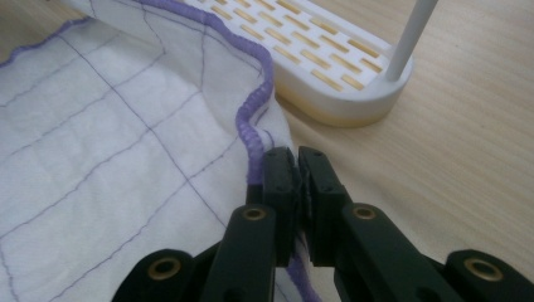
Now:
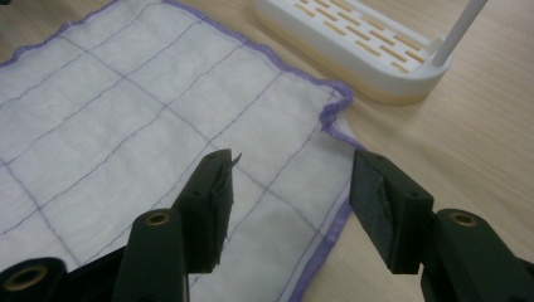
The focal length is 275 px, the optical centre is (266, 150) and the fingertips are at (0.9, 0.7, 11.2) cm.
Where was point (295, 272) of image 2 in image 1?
out of view
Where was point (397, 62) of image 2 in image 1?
[349, 74]
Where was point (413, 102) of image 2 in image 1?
[369, 123]
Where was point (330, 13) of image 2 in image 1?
[274, 16]
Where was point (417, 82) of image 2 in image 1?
[368, 103]
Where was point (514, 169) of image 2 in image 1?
[490, 204]
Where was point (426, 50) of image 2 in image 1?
[385, 57]
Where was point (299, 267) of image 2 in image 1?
out of view
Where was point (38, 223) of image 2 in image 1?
out of view
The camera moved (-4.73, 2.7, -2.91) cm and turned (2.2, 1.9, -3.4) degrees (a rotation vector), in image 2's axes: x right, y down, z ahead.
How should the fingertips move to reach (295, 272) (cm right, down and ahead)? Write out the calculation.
Match in image 1: out of view, so can't triangulate
Depth ~ 13.8 cm
Right of the camera = (x - centre x) * depth / focal length = (295 - 266) * 13.8 / 275 = 1.5 cm
Down from the camera = (y - centre y) * depth / focal length = (272 - 150) * 13.8 / 275 = 6.1 cm
Offset = (right, down, depth) - fingertips = (1.5, 6.1, 13.8) - (0.9, 0.7, 11.2) = (0.6, 5.4, 2.6) cm
If I closed now, would that point be between the fingertips? no
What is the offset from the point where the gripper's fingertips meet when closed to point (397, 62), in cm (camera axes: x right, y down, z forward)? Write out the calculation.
Match in image 1: (349, 74)
Lens distortion: small
Without the rotation = (349, 74) rotated by (-2.2, -1.9, 3.4) degrees = (342, 91)
Shift in x = 342 - 397 = -55 px
Pixels from centre = 342 - 266 = 76 px
Depth = (focal length * move right - pixels from centre * move ahead) / shift = (275 * (-4.73) - 76 * (-2.91)) / (-55) = (-1300.75 - (-221.16)) / (-55) = -1079.59 / (-55) = 19.6 cm
Right of the camera = (x - centre x) * depth / focal length = (397 - 266) * 19.6 / 275 = 9.3 cm
Down from the camera = (y - centre y) * depth / focal length = (62 - 150) * 19.6 / 275 = -6.3 cm
Offset = (right, down, depth) - fingertips = (9.3, -6.3, 19.6) - (0.9, 0.7, 11.2) = (8.4, -7.0, 8.4) cm
If I closed now, would that point be between the fingertips? no
